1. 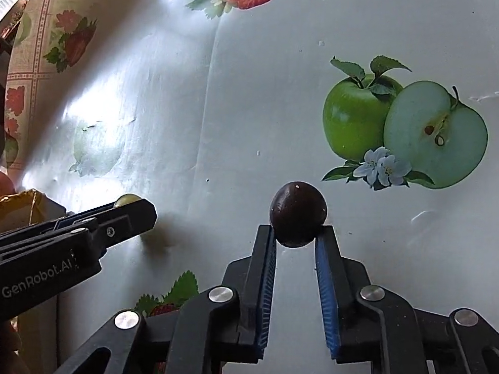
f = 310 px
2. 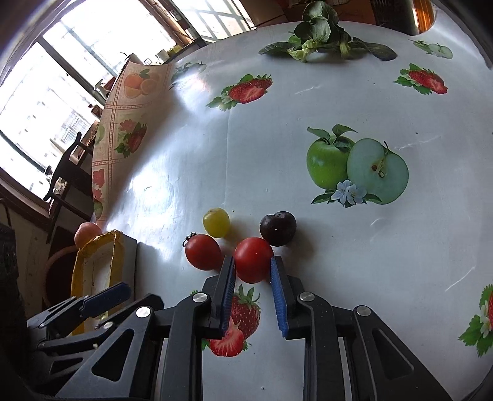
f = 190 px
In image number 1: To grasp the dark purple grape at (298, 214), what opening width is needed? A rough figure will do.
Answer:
I'd estimate 23 millimetres.
